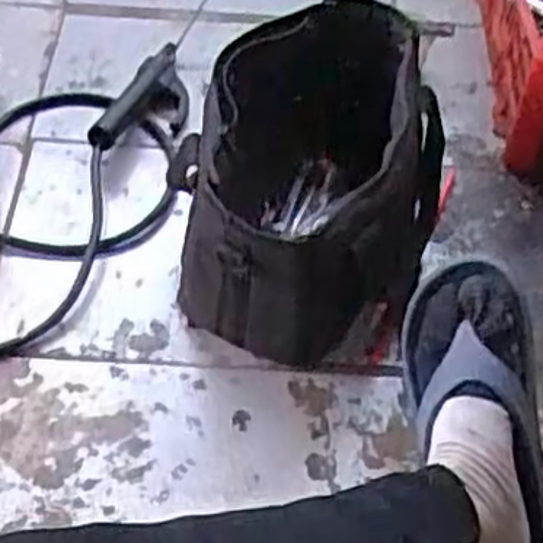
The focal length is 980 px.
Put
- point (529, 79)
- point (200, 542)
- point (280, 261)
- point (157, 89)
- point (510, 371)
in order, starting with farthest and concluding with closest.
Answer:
1. point (157, 89)
2. point (529, 79)
3. point (280, 261)
4. point (510, 371)
5. point (200, 542)

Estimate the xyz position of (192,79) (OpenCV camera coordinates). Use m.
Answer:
(-0.094, -0.228, 1.175)

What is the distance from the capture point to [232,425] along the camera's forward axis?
83.6 cm

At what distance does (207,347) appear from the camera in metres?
0.890

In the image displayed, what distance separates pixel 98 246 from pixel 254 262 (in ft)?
0.704

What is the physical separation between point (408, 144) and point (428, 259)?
155mm

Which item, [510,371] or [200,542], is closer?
[200,542]

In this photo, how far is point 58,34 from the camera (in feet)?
3.806

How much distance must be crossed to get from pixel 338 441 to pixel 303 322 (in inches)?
4.41

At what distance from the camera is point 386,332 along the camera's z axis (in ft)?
2.922

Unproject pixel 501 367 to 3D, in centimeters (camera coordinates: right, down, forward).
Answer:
(16.5, 6.9, 69.8)

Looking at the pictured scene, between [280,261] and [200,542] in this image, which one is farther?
[280,261]

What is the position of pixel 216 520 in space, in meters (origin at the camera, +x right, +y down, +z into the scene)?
(-0.030, 0.135, 0.526)

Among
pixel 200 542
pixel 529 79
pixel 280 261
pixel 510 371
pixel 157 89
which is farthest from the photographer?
pixel 157 89

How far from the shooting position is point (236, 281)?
821mm

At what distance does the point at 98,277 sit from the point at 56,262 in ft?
0.138

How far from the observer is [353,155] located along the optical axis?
0.991 meters

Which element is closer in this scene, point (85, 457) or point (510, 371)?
point (510, 371)

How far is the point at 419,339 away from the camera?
756 mm

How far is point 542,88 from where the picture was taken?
97.6cm

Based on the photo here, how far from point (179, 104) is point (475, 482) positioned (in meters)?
0.618

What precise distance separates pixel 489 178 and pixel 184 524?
2.176 feet

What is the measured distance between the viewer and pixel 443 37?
3.461ft
